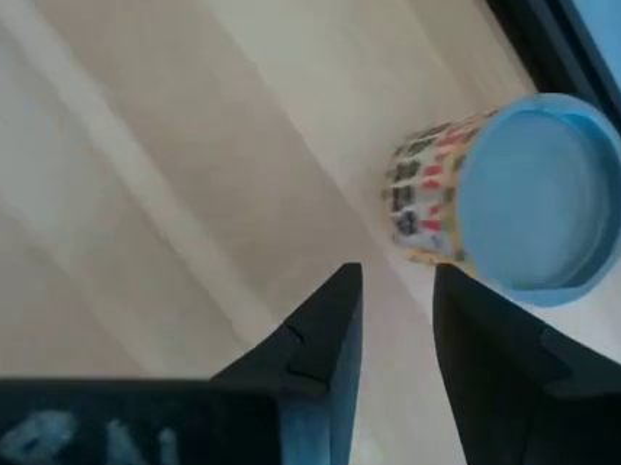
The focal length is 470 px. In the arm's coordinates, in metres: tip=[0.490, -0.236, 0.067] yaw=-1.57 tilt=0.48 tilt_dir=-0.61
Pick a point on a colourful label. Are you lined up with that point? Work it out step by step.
Colourful label: at (430, 191)
Where the gripper would land: (323, 267)
Offset right in the image ≈ 0.026 m
Offset up in the image ≈ 0.027 m
Image right, in the arm's axes = (cos(yaw), sin(yaw)) = (cos(-1.57), sin(-1.57)) = (0.001, -1.000)
Image up, in the arm's axes = (-sin(yaw), cos(yaw)) = (1.000, 0.001)
Move = offset right × image right + offset up × image up = 0.026 × (0.001, -1.000) + 0.027 × (1.000, 0.001) = (0.027, -0.026) m
Target = tip + move = (0.490, -0.236) + (0.027, -0.026) = (0.517, -0.262) m
Distance to move = √(0.027² + (-0.026)²) = 0.037 m
Lined up (within 0.02 m)? 0.037 ≥ 0.02, so no
